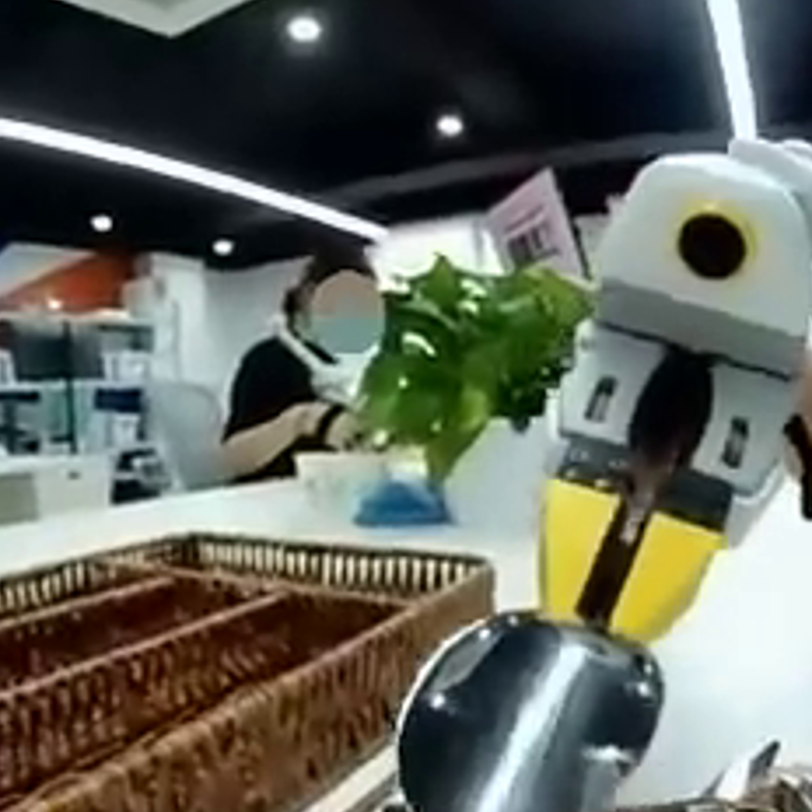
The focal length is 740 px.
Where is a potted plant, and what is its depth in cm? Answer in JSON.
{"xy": [477, 344], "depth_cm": 74.9}
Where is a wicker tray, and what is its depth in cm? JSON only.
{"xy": [89, 729], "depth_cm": 27.5}
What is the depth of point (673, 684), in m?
0.334
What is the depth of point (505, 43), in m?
2.971
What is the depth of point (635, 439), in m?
0.208
